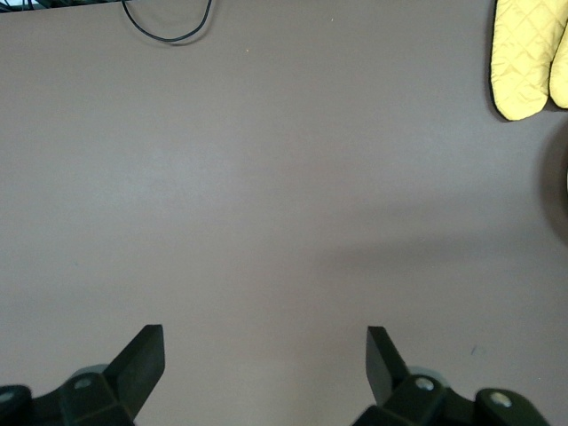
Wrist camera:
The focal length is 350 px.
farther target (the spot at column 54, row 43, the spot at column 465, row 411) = spot at column 54, row 43
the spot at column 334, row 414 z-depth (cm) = 64.9
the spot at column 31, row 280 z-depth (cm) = 62.2
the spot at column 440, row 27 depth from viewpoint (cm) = 59.7
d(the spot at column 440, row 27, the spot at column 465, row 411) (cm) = 66.6
